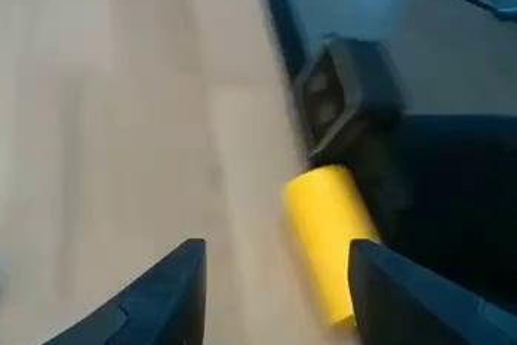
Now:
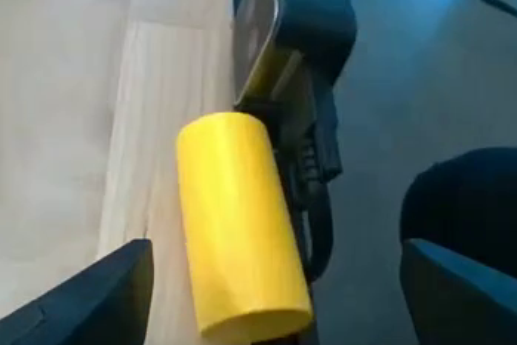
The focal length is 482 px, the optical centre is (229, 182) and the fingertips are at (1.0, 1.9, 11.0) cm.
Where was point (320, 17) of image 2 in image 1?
[380, 97]
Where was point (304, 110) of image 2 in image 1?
[374, 161]
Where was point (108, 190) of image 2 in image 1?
[233, 230]
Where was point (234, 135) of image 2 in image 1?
[331, 184]
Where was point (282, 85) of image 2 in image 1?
[352, 141]
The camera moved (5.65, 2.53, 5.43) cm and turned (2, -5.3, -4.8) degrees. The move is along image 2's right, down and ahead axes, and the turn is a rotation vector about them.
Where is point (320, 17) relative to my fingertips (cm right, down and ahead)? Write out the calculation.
In image 1: (380, 97)
Lens distortion: small
Without the rotation = (380, 97) rotated by (-2, 5.3, 4.8) degrees = (436, 127)
Parallax in x = 436 − 320 = 116 px
Pixels from centre = 436 − 229 = 207 px
Depth = (focal length × move right − pixels from centre × move ahead) / parallax = (482 × 5.65 − 207 × 5.43) / 116 = (2723.3 − 1124.01) / 116 = 1599.29 / 116 = 13.8 cm
Right of the camera = (x − centre x) × depth / focal length = (320 − 229) × 13.8 / 482 = 2.6 cm
Down from the camera = (y − centre y) × depth / focal length = (17 − 182) × 13.8 / 482 = -4.7 cm
Offset = (right, down, depth) − fingertips = (2.6, -4.7, 13.8) − (1.0, 1.9, 11.0) = (1.6, -6.6, 2.8) cm
If I closed now, would that point be between the fingertips? no
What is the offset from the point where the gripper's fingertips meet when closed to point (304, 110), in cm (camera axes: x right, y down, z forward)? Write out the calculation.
In image 1: (374, 161)
Lens distortion: small
Without the rotation = (374, 161) rotated by (-2, 5.3, 4.8) degrees = (425, 192)
Parallax in x = 425 − 304 = 121 px
Pixels from centre = 425 − 229 = 196 px
Depth = (focal length × move right − pixels from centre × move ahead) / parallax = (482 × 5.65 − 196 × 5.43) / 121 = (2723.3 − 1064.28) / 121 = 1659.02 / 121 = 13.7 cm
Right of the camera = (x − centre x) × depth / focal length = (304 − 229) × 13.7 / 482 = 2.1 cm
Down from the camera = (y − centre y) × depth / focal length = (110 − 182) × 13.7 / 482 = -2.0 cm
Offset = (right, down, depth) − fingertips = (2.1, -2.0, 13.7) − (1.0, 1.9, 11.0) = (1.1, -3.9, 2.7) cm
If I closed now, would that point be between the fingertips? no
